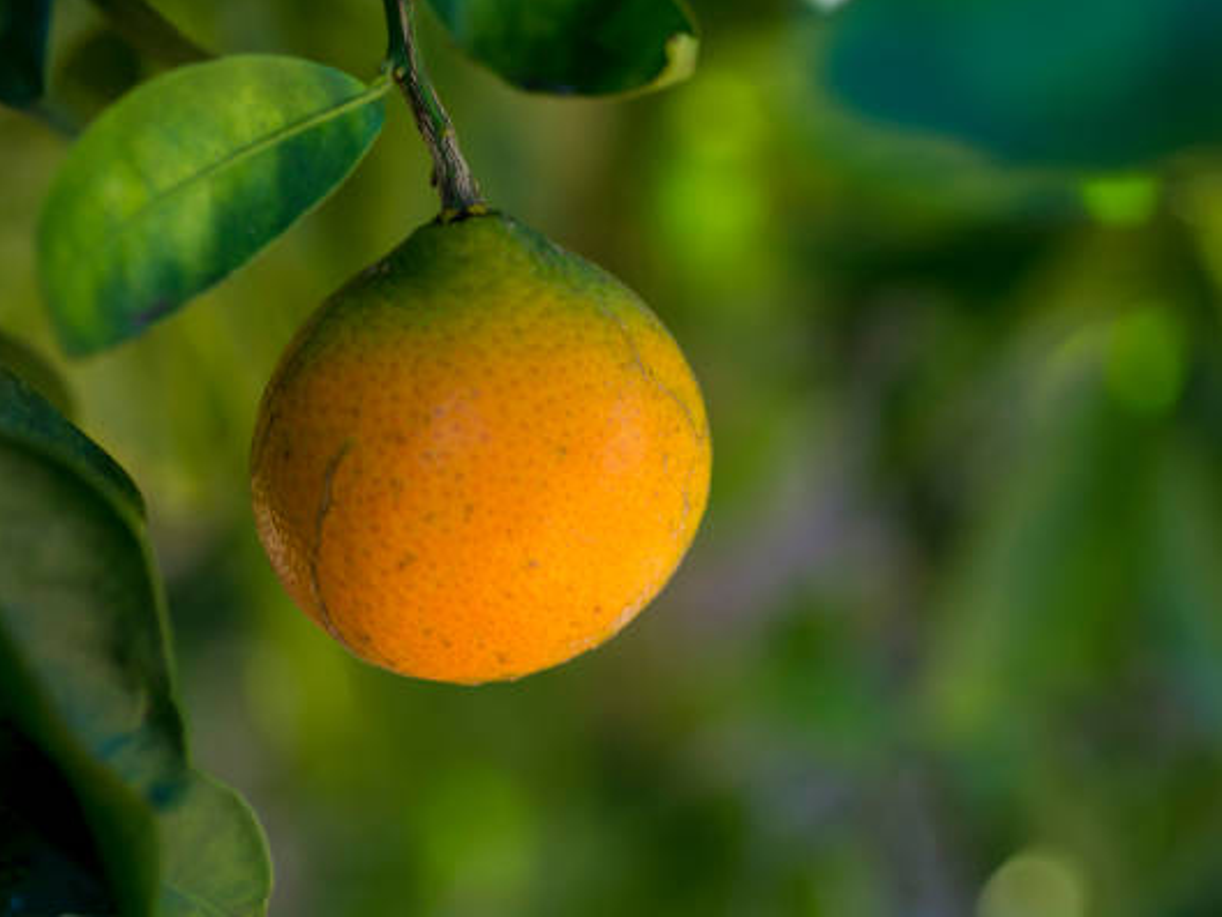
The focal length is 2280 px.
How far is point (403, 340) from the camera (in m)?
0.329
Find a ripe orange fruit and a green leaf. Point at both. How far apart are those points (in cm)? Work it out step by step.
Ripe orange fruit: pixel (479, 456), depth ≈ 32.3 cm
Green leaf: pixel (192, 185), depth ≈ 30.8 cm
Gap in the image plane ≈ 5.3 cm
Depth gap = 32.3 − 30.8 = 1.5 cm
Total distance = √(gap in the image plane² + depth gap²) = √(5.3² + 1.5²) = 5.5 cm
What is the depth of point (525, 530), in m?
0.325
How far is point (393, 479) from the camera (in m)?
0.325
